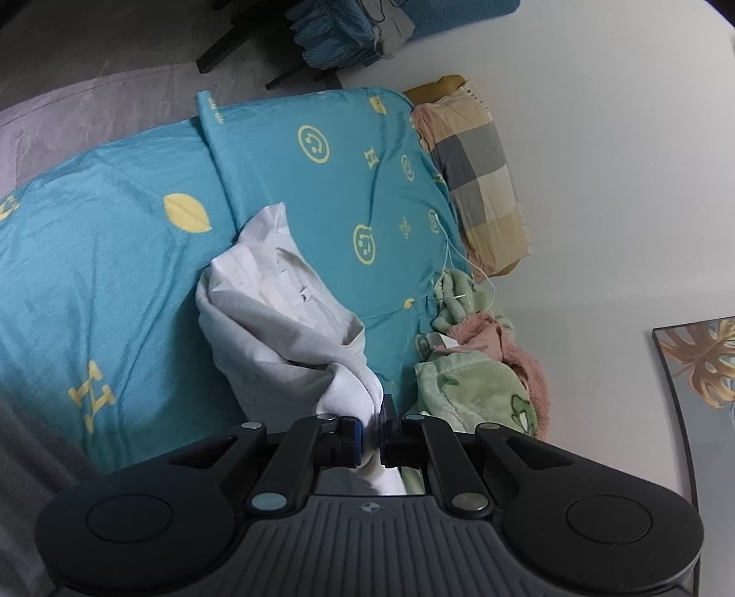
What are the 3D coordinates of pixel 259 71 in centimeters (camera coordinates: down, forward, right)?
(-88.7, 93.6, -39.7)

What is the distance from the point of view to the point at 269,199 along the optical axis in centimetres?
42.6

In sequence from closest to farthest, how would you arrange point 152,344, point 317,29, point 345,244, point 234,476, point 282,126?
point 234,476 → point 152,344 → point 282,126 → point 345,244 → point 317,29

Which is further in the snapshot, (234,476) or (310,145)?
(310,145)

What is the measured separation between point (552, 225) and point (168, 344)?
1483 mm

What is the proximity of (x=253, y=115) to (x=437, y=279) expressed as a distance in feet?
2.27

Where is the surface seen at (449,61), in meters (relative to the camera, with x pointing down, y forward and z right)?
(-1.033, 1.052, 0.315)

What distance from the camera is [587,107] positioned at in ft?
3.12

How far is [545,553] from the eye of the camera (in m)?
0.04

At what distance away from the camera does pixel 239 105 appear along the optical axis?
42.5 cm

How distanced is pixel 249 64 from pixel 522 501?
1.33 meters

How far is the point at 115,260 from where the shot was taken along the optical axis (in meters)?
0.24

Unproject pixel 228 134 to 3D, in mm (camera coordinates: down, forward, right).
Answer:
(-231, 355, -177)

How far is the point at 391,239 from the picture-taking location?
725 mm

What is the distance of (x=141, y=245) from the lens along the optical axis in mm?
265

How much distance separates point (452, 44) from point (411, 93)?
0.32 m

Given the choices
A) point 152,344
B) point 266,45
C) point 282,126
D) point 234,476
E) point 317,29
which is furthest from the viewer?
point 266,45

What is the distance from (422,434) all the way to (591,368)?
1346 mm

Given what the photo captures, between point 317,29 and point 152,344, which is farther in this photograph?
point 317,29

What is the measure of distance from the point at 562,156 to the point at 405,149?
75.3 centimetres

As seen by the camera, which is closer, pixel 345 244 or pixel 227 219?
pixel 227 219

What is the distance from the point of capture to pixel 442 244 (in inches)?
40.51

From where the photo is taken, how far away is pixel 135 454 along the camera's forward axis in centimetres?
23.8
